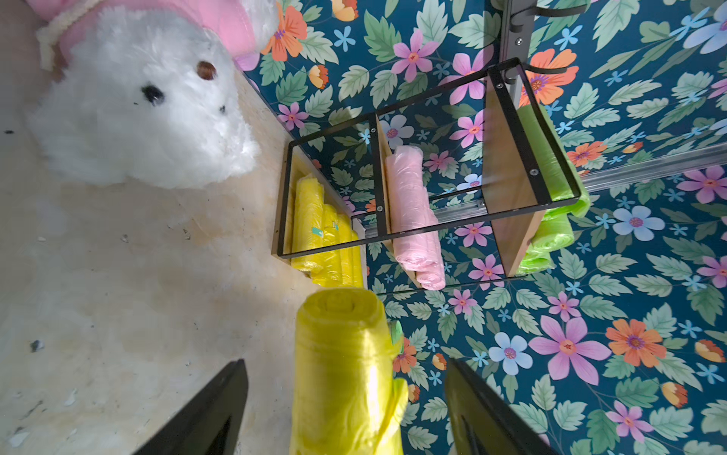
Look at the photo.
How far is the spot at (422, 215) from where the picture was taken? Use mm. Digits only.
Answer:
337
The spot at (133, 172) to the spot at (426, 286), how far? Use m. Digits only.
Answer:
0.488
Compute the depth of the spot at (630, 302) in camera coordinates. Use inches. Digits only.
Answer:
22.9
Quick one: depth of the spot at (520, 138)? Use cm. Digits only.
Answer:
29.6
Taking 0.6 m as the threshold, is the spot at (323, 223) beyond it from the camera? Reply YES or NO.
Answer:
NO.
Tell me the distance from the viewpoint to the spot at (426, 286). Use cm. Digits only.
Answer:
52.7
